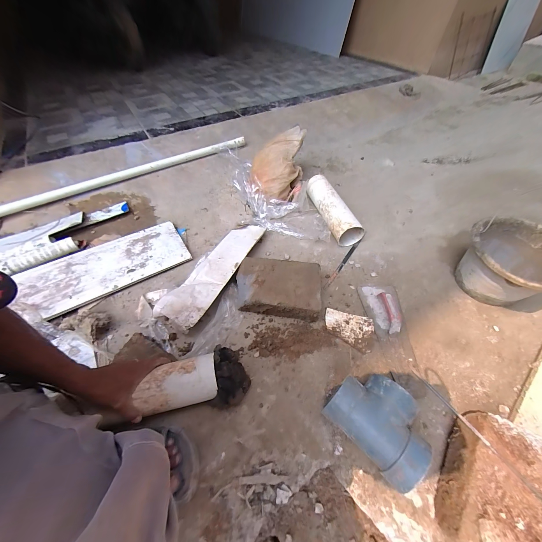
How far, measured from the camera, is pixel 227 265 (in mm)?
665

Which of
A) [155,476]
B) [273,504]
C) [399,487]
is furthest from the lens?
[273,504]

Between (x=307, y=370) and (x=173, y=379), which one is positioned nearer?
(x=173, y=379)

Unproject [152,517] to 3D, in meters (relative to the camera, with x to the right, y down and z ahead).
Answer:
(-0.081, 0.168, 0.155)

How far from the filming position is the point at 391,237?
80.7 cm

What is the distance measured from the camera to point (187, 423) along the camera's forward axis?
467 millimetres

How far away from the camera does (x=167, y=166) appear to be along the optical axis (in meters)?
0.981

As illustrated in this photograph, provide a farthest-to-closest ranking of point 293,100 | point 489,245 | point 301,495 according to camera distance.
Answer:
point 293,100 → point 489,245 → point 301,495

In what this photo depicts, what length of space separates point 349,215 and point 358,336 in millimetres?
382

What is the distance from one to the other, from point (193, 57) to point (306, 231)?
226.7 cm

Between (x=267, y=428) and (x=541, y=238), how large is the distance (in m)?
0.846

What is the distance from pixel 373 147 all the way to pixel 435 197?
459 mm

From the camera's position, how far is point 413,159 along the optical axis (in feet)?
3.771

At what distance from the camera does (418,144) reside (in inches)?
48.36

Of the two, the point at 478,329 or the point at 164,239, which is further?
the point at 164,239

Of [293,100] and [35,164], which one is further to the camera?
[293,100]

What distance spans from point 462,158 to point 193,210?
1.322m

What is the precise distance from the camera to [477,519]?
33.0 cm

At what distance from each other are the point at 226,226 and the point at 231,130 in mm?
647

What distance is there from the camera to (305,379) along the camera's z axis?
522 mm

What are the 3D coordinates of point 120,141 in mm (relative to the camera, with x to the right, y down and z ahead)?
(-710, -607, 1074)

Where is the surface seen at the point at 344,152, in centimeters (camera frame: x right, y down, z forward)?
(37.6, -61.3, 117.7)

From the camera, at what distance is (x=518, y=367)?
0.533 meters
